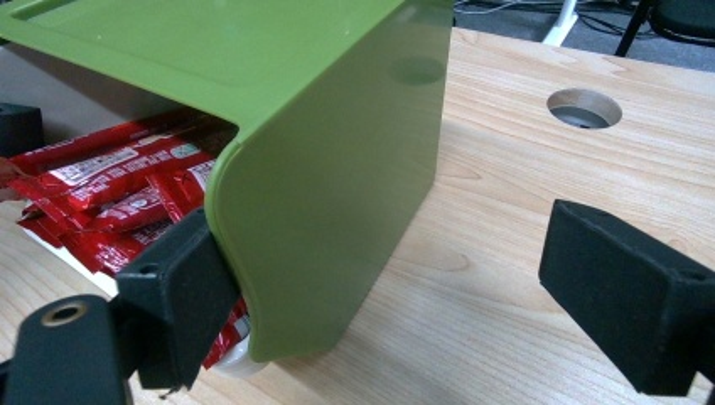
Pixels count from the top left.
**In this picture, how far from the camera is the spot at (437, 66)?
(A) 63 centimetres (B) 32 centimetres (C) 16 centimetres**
C

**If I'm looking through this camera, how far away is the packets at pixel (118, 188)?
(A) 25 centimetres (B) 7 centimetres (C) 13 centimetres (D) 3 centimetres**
C

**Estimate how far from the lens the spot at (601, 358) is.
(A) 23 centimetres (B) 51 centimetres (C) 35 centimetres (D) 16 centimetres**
D

